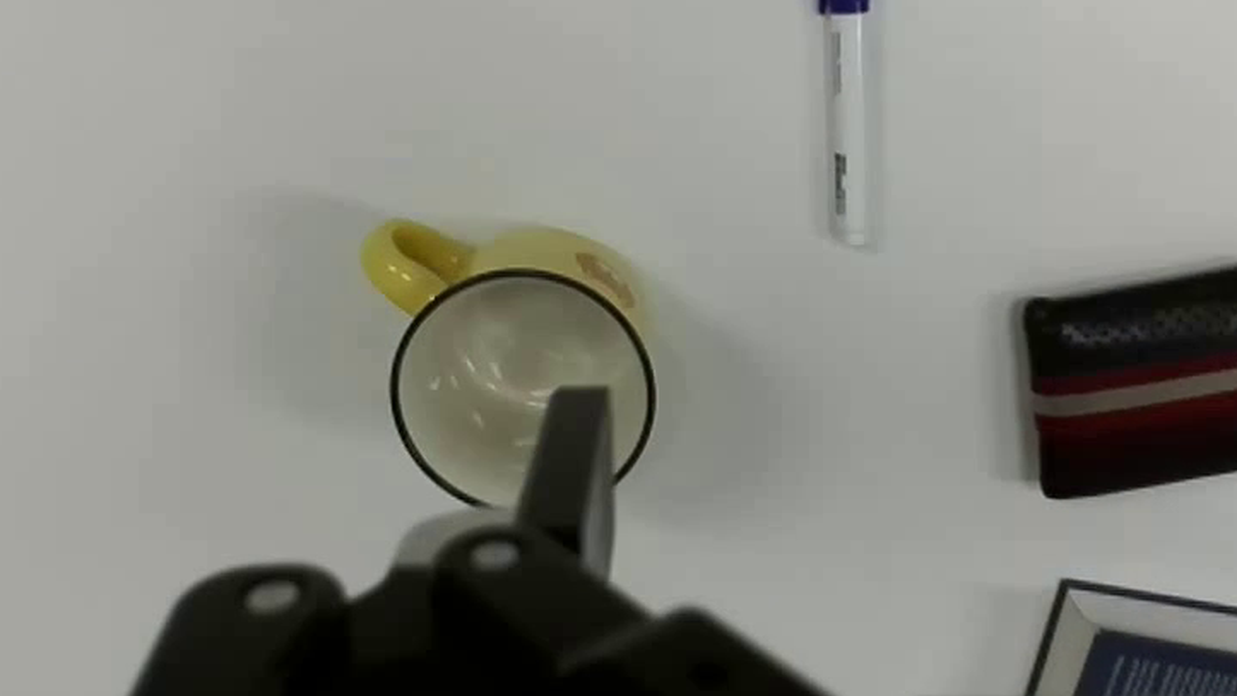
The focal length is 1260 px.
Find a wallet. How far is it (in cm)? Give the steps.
Position in the image: (1150, 354)
Opposite edges: (1143, 284), (1175, 480)
Size in the image = √((1175 - 1143)² + (480 - 284)²) = 199 px
True size ≈ 8.7 cm
Depth = focal length · true size / size in the image = 1260 · 8.7 / 199 = 55.1 cm
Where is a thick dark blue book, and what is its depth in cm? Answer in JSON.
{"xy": [1143, 650], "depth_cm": 54.0}
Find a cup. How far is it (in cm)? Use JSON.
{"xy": [519, 303], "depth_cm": 50.5}
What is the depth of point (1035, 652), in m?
0.588
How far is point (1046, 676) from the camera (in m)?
0.574
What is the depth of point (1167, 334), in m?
0.527
